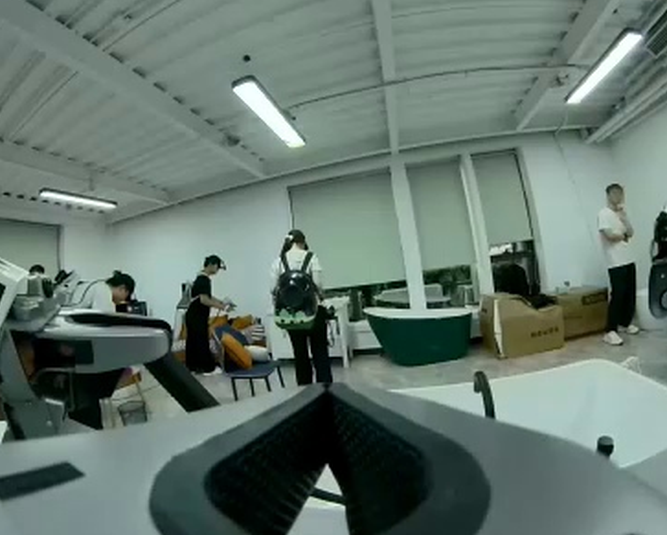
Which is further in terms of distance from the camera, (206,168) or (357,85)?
(206,168)

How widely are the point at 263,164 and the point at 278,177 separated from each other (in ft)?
0.980

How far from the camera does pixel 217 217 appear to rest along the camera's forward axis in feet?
13.033

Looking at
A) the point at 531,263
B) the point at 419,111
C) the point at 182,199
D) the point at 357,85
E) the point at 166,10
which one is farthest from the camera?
the point at 182,199

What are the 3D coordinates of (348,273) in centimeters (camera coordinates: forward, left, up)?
(376.5, -19.9, -7.8)

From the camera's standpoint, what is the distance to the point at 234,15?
127.7 centimetres

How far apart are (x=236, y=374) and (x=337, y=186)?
2.699 m

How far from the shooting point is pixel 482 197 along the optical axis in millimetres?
3352

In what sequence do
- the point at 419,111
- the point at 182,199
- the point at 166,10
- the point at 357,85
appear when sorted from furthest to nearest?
the point at 182,199 → the point at 419,111 → the point at 357,85 → the point at 166,10

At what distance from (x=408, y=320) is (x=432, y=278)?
1.019m

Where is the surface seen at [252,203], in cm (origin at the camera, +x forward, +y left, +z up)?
(387.2, 117.6, 92.2)

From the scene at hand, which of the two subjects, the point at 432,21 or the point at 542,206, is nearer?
the point at 432,21

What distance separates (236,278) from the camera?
393.0cm

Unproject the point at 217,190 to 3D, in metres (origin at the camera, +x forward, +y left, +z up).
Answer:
(3.760, 1.683, 1.100)

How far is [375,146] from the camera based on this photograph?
3.272 meters

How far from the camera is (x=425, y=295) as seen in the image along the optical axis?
140.20 inches

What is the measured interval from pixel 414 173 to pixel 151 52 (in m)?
3.221

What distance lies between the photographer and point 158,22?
45.99 inches

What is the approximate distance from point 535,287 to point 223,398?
3973mm

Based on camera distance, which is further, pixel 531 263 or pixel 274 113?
pixel 531 263

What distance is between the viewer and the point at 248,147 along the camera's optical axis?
311.1cm

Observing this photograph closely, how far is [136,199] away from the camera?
399.2 cm

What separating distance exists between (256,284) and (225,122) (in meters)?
2.201
